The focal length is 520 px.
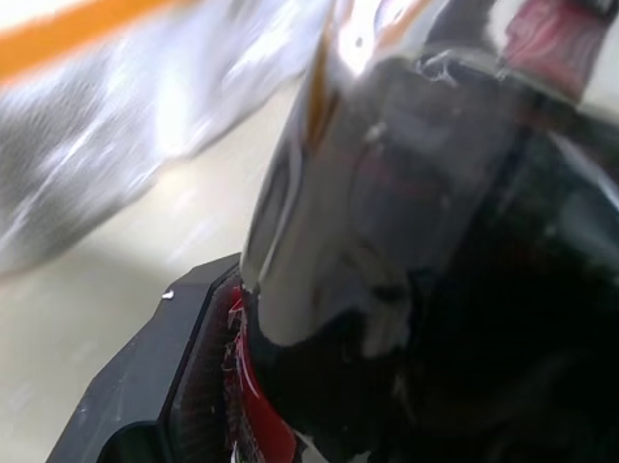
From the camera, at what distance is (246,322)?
0.07 metres

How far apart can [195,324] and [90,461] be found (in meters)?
0.02

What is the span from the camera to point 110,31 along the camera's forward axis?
13.1 cm

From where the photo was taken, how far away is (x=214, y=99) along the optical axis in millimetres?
203

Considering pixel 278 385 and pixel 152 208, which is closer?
pixel 278 385

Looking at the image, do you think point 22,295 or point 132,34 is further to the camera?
point 22,295

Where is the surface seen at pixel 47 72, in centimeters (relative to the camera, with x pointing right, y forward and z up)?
(-6.1, 12.3, 3.7)

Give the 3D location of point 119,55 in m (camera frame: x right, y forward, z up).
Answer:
(-0.050, 0.140, 0.047)

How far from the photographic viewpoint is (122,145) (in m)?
0.17

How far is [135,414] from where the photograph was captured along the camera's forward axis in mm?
61

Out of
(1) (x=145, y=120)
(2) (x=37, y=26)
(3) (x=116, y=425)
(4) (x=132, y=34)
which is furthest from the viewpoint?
(1) (x=145, y=120)

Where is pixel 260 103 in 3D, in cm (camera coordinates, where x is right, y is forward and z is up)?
(-2.2, 23.9, 5.9)

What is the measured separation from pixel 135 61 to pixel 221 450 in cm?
11.4

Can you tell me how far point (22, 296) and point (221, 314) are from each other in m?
0.14

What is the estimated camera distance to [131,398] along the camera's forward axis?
0.06 meters

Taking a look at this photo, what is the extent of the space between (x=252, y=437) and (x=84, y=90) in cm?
10.8

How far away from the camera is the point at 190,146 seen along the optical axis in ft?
0.68

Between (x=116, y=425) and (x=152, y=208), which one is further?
(x=152, y=208)

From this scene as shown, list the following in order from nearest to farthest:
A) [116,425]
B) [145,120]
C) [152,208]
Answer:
1. [116,425]
2. [145,120]
3. [152,208]

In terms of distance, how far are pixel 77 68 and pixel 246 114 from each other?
0.11 m

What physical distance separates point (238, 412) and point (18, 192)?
0.349 feet

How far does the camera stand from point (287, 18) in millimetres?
211

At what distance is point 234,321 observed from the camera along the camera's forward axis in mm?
77
